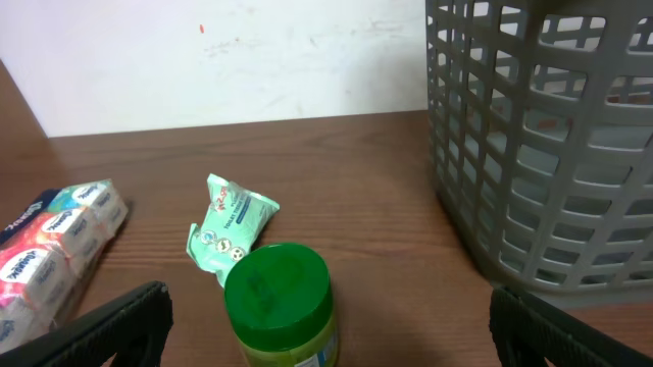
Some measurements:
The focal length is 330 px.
Query: Closer to the TCP: the mint-green sachet or the green-lidded jar?
Result: green-lidded jar
